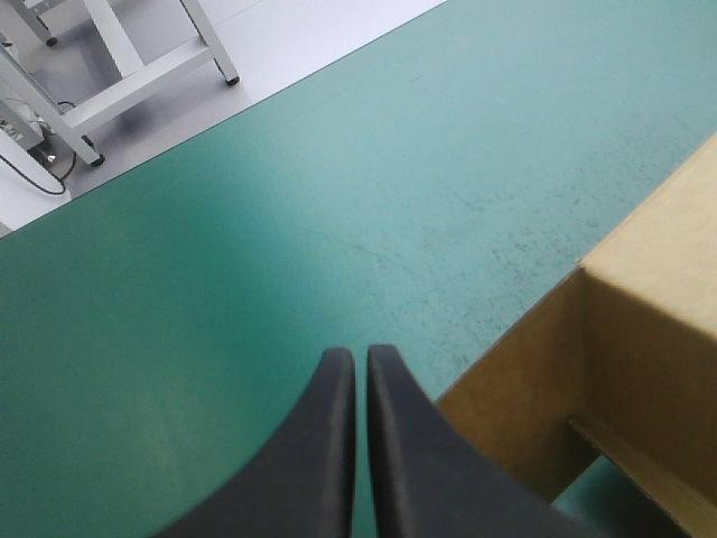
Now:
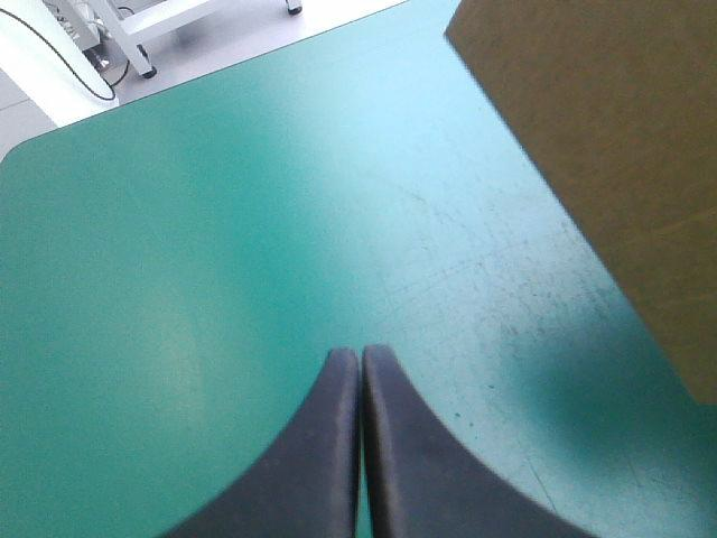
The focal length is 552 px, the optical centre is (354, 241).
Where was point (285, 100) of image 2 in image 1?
[224, 174]
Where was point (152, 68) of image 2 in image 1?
[100, 156]
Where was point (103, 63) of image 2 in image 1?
[50, 158]
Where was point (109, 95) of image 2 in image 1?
[59, 189]
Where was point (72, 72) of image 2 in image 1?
[18, 173]
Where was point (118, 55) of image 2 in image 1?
[63, 148]
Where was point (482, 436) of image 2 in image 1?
hidden
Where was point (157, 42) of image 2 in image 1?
[101, 130]
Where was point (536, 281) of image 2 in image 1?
[478, 309]
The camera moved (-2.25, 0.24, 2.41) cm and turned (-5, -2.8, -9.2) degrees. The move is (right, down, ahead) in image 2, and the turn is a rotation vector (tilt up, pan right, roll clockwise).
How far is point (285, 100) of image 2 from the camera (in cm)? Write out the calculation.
Match in image 1: (224, 174)
Lens distortion: small
Without the rotation = (224, 174) rotated by (5, 2.8, 9.2) degrees = (267, 108)
Disparity in x = 267 − 285 = -18 px
Pixels from centre = 267 − 354 = -87 px
Depth = (focal length × move right − pixels from centre × move ahead) / disparity = (552 × (-2.25) − (-87) × 2.41) / (-18) = (-1242 − (-209.67)) / (-18) = -1032.33 / (-18) = 57.4 cm
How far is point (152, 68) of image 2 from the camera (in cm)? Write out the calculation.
Match in image 1: (100, 156)
Lens distortion: small
Without the rotation = (100, 156) rotated by (5, 2.8, 9.2) degrees = (148, 71)
Disparity in x = 148 − 152 = -4 px, too small to triangulate
Estimated depth ≈ 191.9 cm
